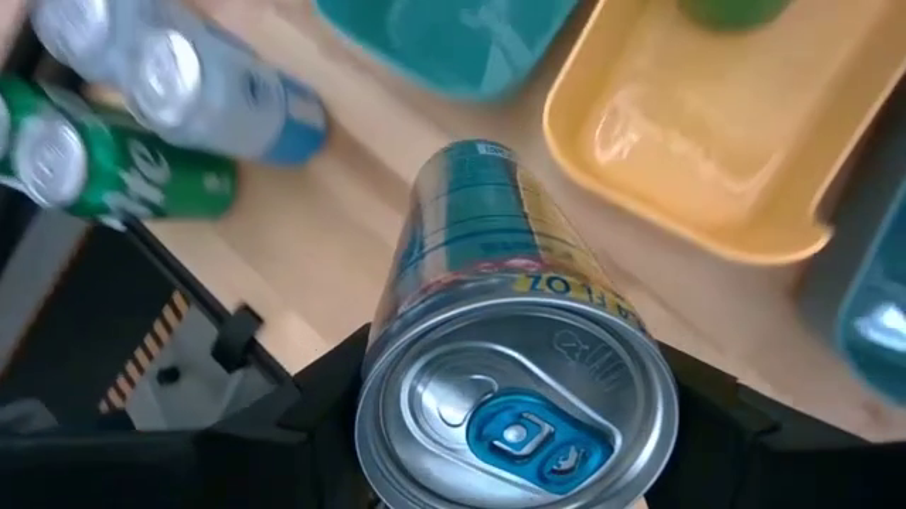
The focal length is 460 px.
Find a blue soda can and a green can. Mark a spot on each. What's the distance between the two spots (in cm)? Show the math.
Blue soda can: at (215, 99), depth ≈ 24.3 cm
Green can: at (99, 170), depth ≈ 26.2 cm
Difference across the image ≈ 8.4 cm
Depth difference = 26.2 - 24.3 = 1.9 cm
Distance = √(difference across the image² + depth difference²) = √(8.4² + 1.9²) = 8.6 cm
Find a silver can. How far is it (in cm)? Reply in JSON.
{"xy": [517, 416], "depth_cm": 6.9}
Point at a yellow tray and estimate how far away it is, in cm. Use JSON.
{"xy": [705, 122], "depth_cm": 27.6}
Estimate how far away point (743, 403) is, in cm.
6.7
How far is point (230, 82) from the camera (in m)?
0.246
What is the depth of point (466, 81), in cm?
31.4
